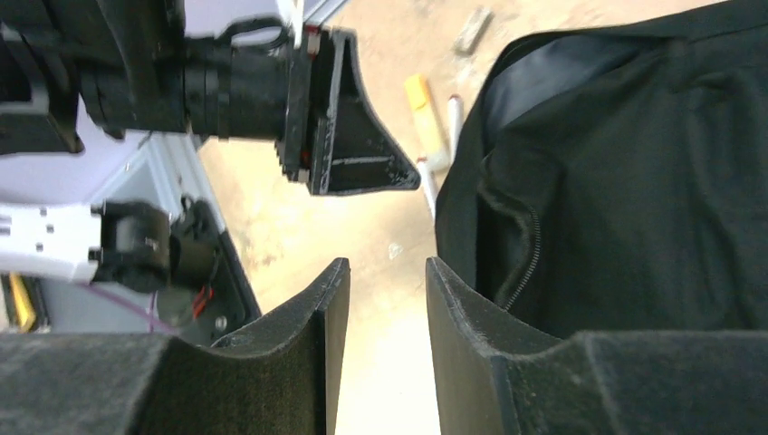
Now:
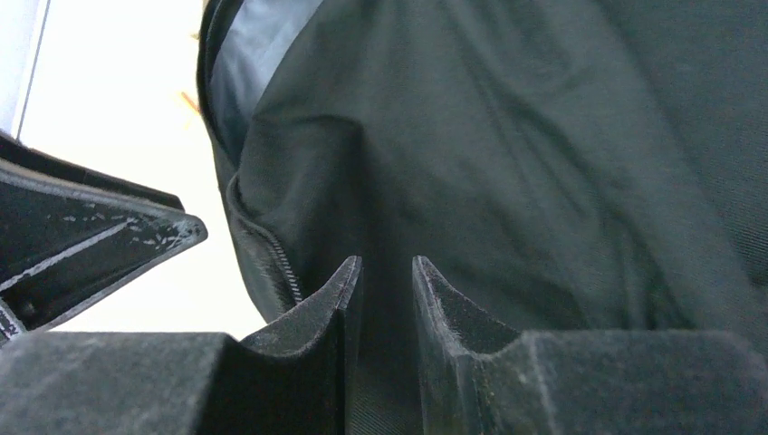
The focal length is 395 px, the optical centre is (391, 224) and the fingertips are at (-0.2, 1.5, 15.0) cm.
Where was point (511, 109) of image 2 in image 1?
[697, 212]
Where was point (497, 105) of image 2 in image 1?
[686, 206]
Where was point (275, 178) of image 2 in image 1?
[513, 177]
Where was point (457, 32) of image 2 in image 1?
[680, 146]
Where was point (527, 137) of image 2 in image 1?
[699, 235]
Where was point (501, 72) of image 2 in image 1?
[704, 187]
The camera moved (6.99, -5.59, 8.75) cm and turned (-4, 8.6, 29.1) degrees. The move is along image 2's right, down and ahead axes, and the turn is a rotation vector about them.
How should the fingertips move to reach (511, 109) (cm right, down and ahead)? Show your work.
Match in image 1: (697, 212)
Lens distortion: too large to triangulate
Depth ≈ 18.1 cm
Right of the camera = (x − centre x) × depth / focal length = (511 − 391) × 18.1 / 395 = 5.5 cm
Down from the camera = (y − centre y) × depth / focal length = (109 − 224) × 18.1 / 395 = -5.3 cm
Offset = (right, down, depth) − fingertips = (5.5, -5.3, 18.1) − (-0.2, 1.5, 15.0) = (5.7, -6.8, 3.1) cm
Between the fingers? no
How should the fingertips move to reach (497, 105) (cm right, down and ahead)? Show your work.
Match in image 1: (686, 206)
Lens distortion: small
Without the rotation = (686, 206) rotated by (4, -8.6, -29.1) degrees = (561, 65)
Parallax in x = 561 − 497 = 64 px
Pixels from centre = 561 − 391 = 170 px
Depth = (focal length × move right − pixels from centre × move ahead) / parallax = (395 × 6.99 − 170 × 8.75) / 64 = (2761.05 − 1487.5) / 64 = 1273.55 / 64 = 19.9 cm
Right of the camera = (x − centre x) × depth / focal length = (497 − 391) × 19.9 / 395 = 5.3 cm
Down from the camera = (y − centre y) × depth / focal length = (105 − 224) × 19.9 / 395 = -6.0 cm
Offset = (right, down, depth) − fingertips = (5.3, -6.0, 19.9) − (-0.2, 1.5, 15.0) = (5.5, -7.5, 4.9) cm
Between the fingers? no
